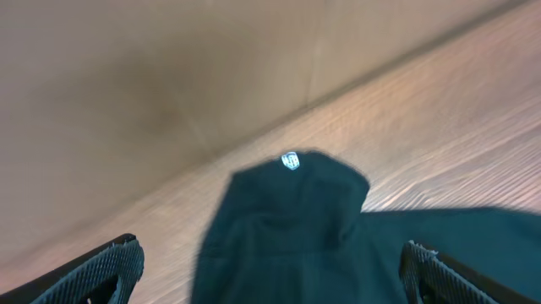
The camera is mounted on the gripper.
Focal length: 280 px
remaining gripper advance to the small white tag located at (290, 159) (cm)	22.7
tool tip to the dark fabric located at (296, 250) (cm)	20.6
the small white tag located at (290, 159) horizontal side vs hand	right
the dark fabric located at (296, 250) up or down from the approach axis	down
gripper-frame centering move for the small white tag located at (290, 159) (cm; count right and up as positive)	2.3, -8.2
